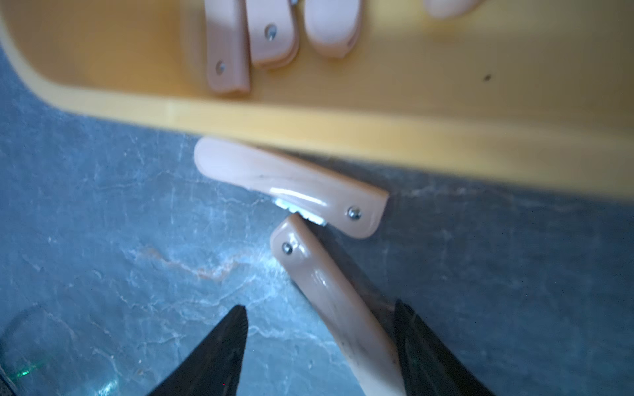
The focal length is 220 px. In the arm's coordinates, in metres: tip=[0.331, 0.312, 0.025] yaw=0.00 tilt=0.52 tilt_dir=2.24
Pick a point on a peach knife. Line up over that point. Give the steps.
Peach knife: at (309, 267)
Going straight down, the gripper lands at: (324, 310)
Error right in the image ≈ -0.007 m
Error up in the image ≈ 0.018 m
Image right, in the arm's axes = (cos(yaw), sin(yaw)) = (cos(0.00), sin(0.00)) = (1.000, 0.000)
Image up, in the arm's axes = (-sin(yaw), cos(yaw)) = (0.000, 1.000)
Move = error right × image right + error up × image up = -0.007 × (1.000, 0.000) + 0.018 × (0.000, 1.000) = (-0.007, 0.018) m
Goal = tip + move = (0.331, 0.312) + (-0.007, 0.018) = (0.324, 0.330) m
Distance to move = √((-0.007)² + 0.018²) = 0.019 m
Lined up before the move (within 0.02 m)? 0.019 < 0.02, so yes
